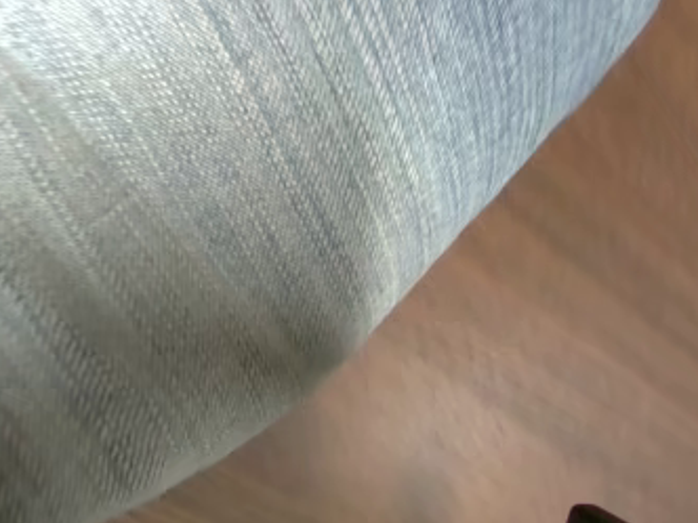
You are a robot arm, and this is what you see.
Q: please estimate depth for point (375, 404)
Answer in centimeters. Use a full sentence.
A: In this image, the depth of point (375, 404) is roughly 15.4 cm.
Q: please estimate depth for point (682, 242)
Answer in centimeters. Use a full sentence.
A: In this image, the depth of point (682, 242) is roughly 21.2 cm.
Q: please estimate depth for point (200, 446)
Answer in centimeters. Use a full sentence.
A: In this image, the depth of point (200, 446) is roughly 12.7 cm.
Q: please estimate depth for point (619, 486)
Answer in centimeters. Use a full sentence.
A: In this image, the depth of point (619, 486) is roughly 21.4 cm.
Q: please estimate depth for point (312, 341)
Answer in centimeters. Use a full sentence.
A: In this image, the depth of point (312, 341) is roughly 13.7 cm.
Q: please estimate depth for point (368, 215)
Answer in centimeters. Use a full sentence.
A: In this image, the depth of point (368, 215) is roughly 13.8 cm.
